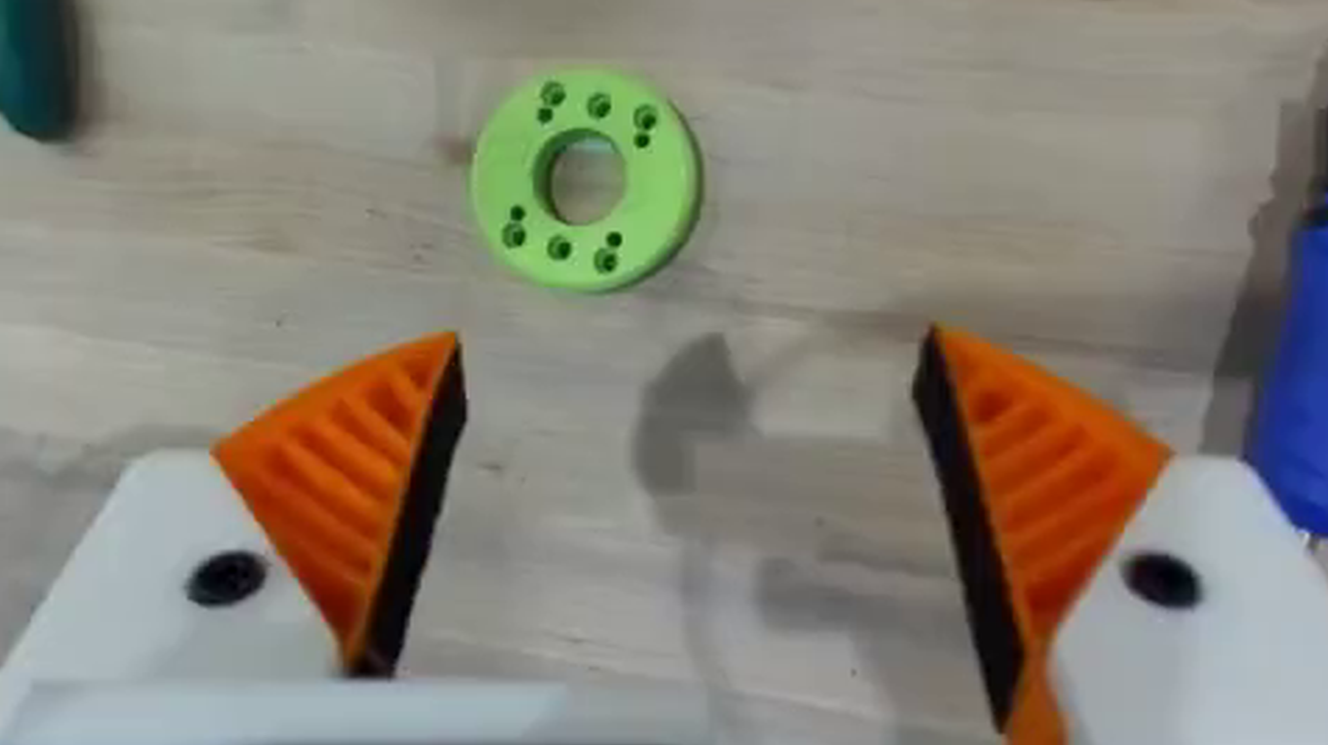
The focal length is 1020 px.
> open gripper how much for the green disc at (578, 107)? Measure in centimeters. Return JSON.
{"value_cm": 9.1}
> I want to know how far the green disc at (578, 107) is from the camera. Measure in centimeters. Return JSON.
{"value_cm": 39.9}
